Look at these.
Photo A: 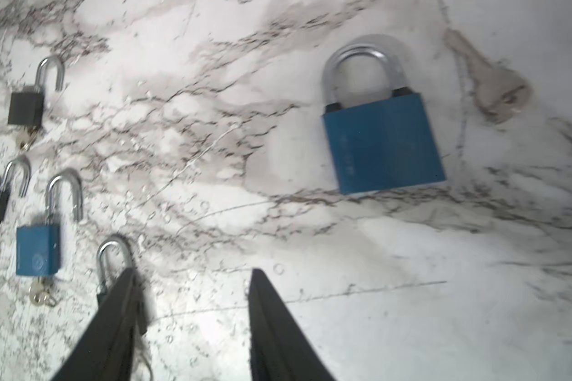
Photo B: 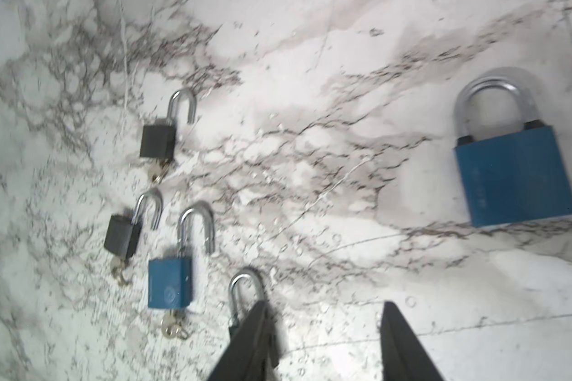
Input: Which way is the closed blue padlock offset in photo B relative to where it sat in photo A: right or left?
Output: right
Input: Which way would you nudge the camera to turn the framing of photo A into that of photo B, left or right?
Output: left
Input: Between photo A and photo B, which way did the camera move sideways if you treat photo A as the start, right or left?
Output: left
